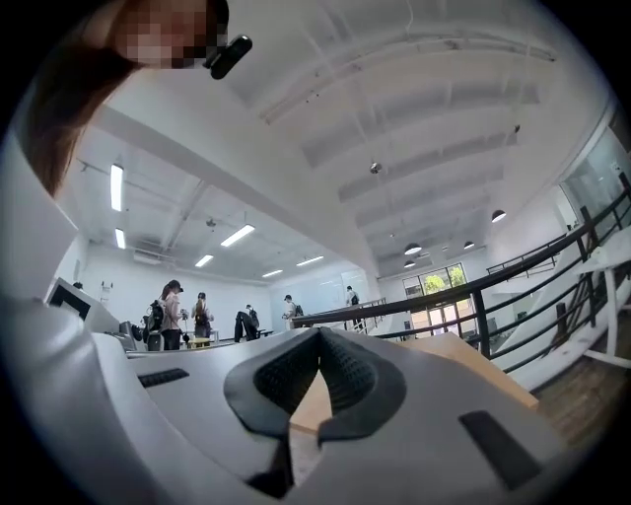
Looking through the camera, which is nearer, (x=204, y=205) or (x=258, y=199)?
(x=258, y=199)

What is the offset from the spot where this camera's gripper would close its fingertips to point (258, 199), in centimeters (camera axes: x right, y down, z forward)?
(-62.2, -62.3, 133.5)

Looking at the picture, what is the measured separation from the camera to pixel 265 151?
158.1cm

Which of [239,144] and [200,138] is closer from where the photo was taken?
[200,138]

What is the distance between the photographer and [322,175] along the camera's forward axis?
316.9 cm

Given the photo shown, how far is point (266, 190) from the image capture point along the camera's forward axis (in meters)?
1.451

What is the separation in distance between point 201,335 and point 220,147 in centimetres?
351.3

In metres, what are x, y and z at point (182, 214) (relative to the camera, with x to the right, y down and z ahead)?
(-3.460, -1.013, 2.941)

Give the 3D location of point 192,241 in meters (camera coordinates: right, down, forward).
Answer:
(-4.334, -0.454, 4.208)

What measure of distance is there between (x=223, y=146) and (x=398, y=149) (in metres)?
3.308

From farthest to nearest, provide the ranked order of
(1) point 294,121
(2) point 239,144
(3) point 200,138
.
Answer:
1. (1) point 294,121
2. (2) point 239,144
3. (3) point 200,138

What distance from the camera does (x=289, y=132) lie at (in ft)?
6.902

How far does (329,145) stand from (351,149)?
41.5 cm

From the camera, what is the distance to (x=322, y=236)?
249.9 centimetres

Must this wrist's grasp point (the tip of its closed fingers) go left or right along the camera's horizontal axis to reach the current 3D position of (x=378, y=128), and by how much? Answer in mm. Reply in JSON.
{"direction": "right", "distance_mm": 1086}

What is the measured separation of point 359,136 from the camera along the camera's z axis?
2289mm

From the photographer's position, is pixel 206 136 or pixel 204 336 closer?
pixel 206 136

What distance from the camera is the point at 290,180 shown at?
1.948 m

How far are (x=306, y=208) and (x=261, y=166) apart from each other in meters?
0.870

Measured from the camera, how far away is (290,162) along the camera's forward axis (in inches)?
81.49

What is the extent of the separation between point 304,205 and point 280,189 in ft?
1.666

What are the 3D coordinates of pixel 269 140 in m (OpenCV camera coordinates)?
(-0.682, -1.569, 1.706)

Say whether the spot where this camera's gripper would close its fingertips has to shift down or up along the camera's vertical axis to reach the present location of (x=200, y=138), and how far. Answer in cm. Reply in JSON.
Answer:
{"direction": "up", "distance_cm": 99.8}

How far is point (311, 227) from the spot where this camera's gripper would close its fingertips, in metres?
2.098

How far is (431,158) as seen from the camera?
2772 millimetres

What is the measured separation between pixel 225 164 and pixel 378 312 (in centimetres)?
177.0

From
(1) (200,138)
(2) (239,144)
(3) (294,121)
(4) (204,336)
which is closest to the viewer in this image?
(1) (200,138)
